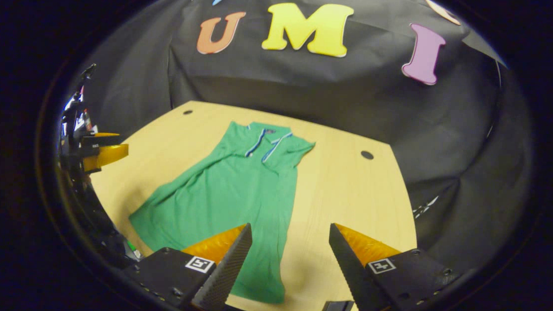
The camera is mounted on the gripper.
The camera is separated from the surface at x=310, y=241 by 0.26 m.
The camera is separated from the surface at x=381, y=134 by 0.59 m.
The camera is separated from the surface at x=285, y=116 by 0.72 m.
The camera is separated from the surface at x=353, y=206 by 0.34 m.
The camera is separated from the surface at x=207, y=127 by 0.60 m.
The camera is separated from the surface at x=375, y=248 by 0.08 m.
